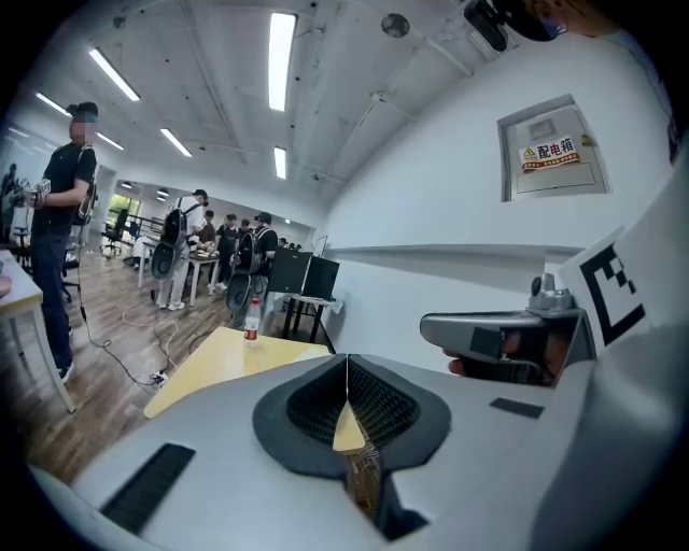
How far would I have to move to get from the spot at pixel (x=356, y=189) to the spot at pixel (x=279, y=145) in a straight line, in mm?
The distance is about 2117 millimetres.
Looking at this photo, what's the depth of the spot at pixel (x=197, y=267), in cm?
About 187 centimetres from the camera.
